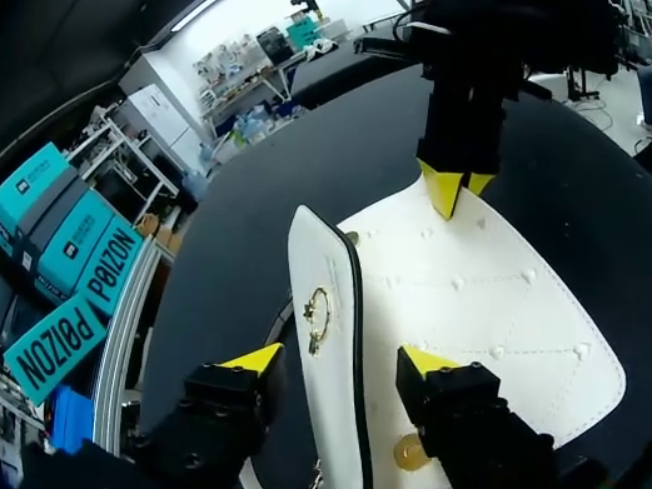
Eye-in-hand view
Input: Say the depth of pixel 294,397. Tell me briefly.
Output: About 17.8 cm.
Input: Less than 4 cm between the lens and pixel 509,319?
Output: nope
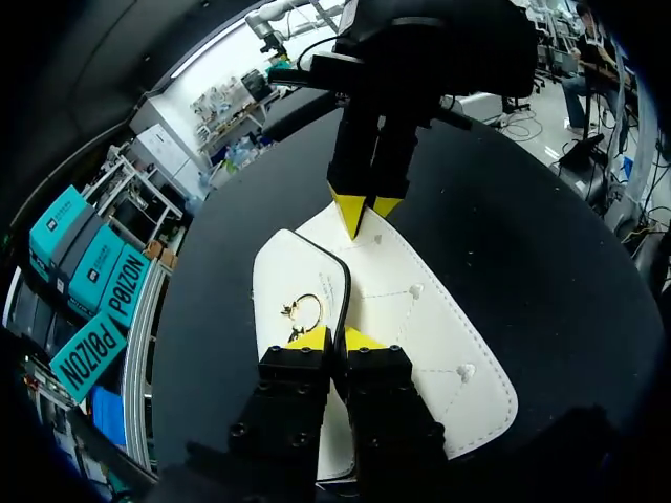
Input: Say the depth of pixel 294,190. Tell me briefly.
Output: About 34.8 cm.
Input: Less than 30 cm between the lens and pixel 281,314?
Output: yep
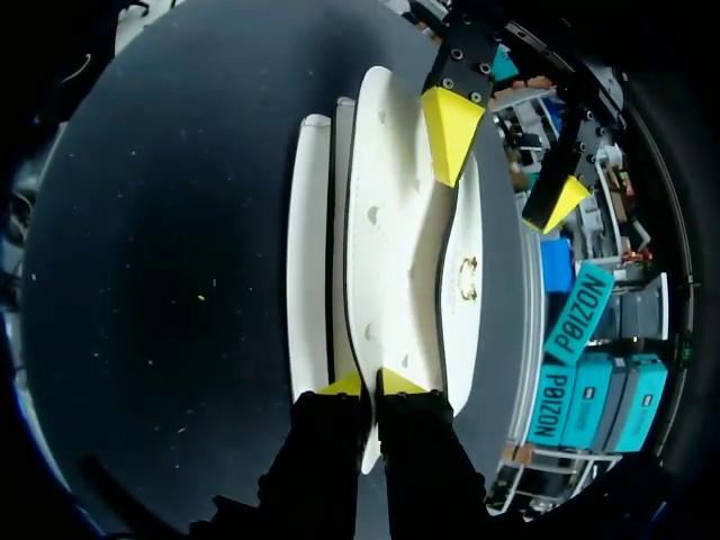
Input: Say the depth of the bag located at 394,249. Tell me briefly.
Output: About 11.2 cm.
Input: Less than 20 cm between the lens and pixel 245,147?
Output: yep
